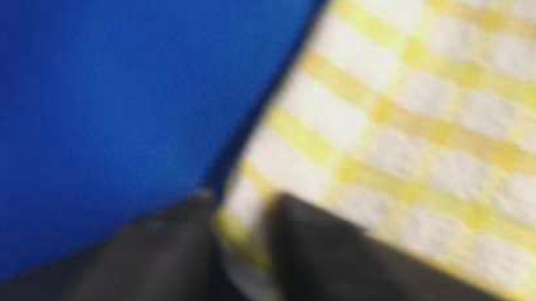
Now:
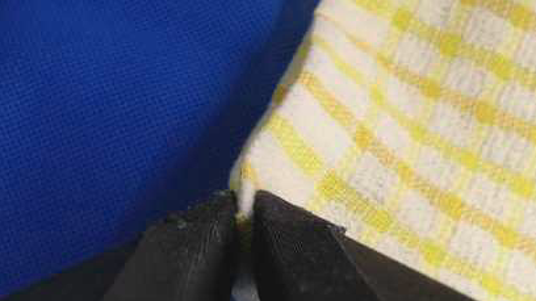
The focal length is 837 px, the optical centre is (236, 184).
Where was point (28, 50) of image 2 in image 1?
out of view
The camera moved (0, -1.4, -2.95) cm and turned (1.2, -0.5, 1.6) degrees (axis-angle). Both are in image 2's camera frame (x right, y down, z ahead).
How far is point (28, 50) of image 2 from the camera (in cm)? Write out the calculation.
Match in image 1: out of view, so can't triangulate
Depth by eye ~ 20.9 cm
